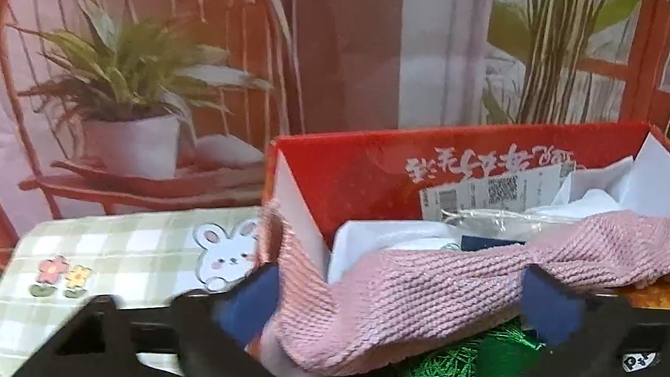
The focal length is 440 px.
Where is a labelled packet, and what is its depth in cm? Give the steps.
Position in the image: (483, 192)
Opposite edges: (421, 209), (562, 184)
Apparent size = √((562 - 421)² + (209 - 184)²) = 143 px
True size ≈ 11.7 cm
Depth = focal length × true size / apparent size = 440 × 11.7 / 143 = 36.0 cm
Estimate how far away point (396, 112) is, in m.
0.494
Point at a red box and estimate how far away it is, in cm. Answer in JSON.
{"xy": [361, 173], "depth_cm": 31.6}
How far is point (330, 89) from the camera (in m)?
0.468
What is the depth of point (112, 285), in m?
0.329
